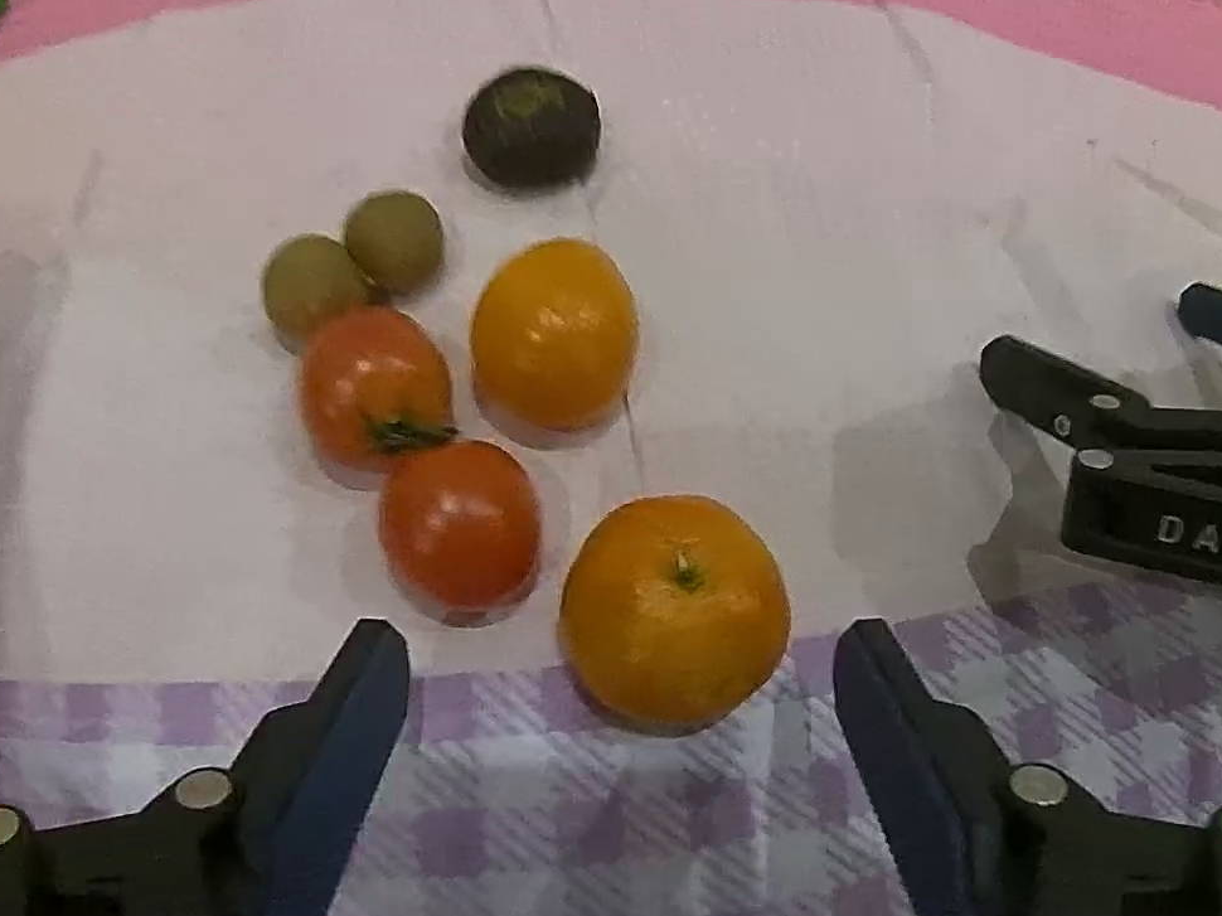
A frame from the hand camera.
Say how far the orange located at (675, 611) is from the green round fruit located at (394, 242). 104 millimeters
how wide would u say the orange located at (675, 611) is 39 millimeters
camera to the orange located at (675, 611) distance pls 122 millimeters
